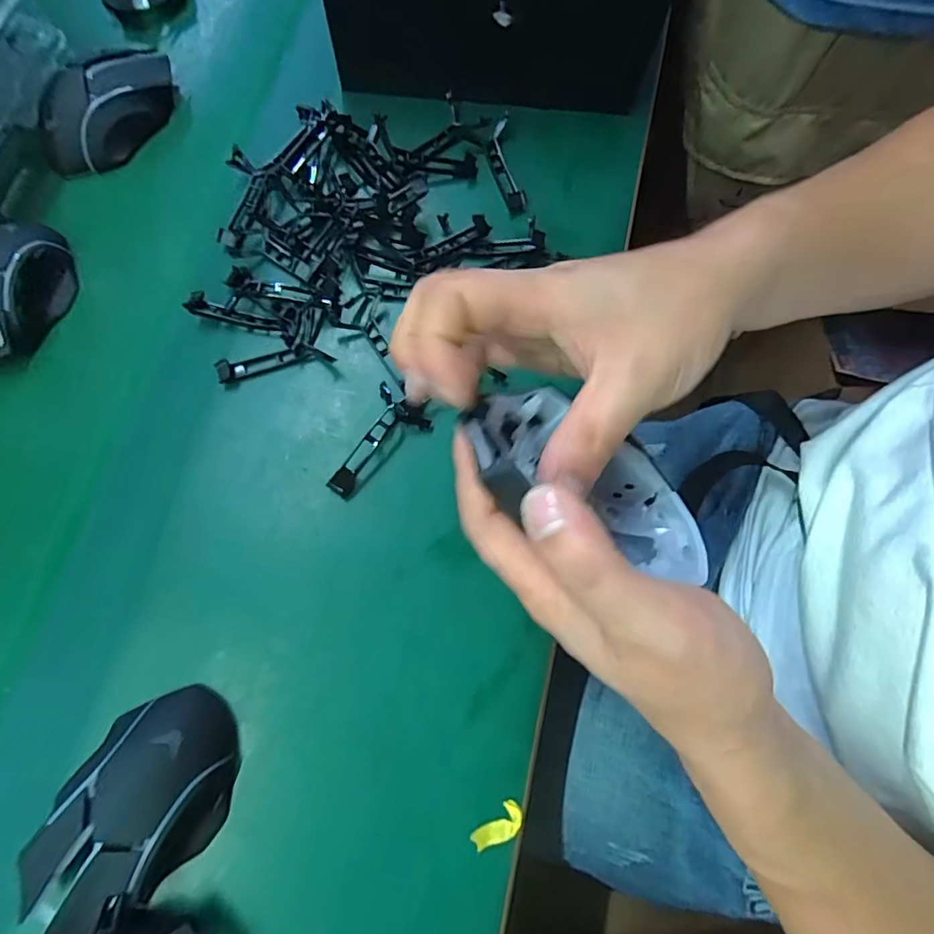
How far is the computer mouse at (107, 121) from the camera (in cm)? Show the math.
Edges: (38, 111), (174, 111)
Real span ≈ 10.3 cm
Apparent span = 174 - 38 = 136 px
Focal length ≈ 530 px
Depth = focal length * real span / apparent span = 530 * 10.3 / 136 = 40.1 cm
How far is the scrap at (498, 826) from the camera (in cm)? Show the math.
Edges: (476, 851), (521, 807)
Real span ≈ 3.4 cm
Apparent span = sqrt((521 - 476)^2 + (851 - 807)^2) = 63 px
Depth = focal length * real span / apparent span = 530 * 3.4 / 63 = 28.6 cm
